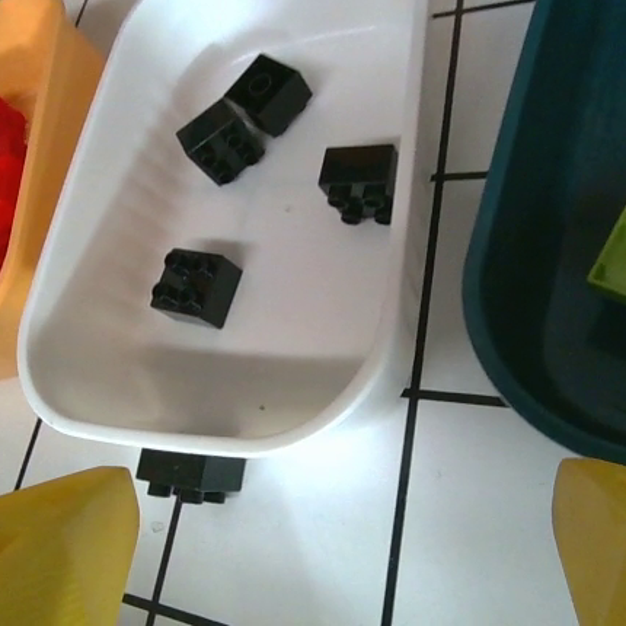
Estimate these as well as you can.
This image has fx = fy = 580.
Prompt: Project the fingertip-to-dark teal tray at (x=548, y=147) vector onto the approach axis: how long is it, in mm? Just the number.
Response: 150

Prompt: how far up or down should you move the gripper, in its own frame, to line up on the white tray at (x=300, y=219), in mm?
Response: down by 26

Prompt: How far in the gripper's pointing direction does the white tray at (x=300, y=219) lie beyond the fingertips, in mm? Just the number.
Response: 198

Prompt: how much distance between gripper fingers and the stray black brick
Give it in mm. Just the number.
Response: 144

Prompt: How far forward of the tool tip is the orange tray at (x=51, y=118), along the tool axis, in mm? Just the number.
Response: 238

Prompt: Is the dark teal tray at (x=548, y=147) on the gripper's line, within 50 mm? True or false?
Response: false

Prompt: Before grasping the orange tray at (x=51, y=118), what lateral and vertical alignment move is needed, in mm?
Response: left by 148; up by 16

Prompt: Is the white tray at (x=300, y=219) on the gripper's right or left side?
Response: left

